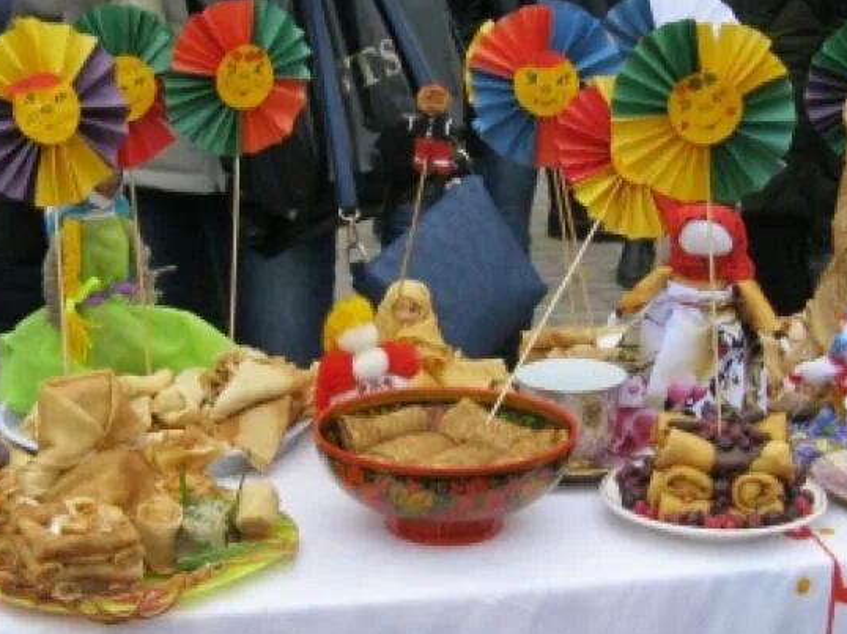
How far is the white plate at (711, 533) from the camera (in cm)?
138.0
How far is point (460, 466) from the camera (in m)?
1.325
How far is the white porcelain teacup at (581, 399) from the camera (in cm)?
152.2
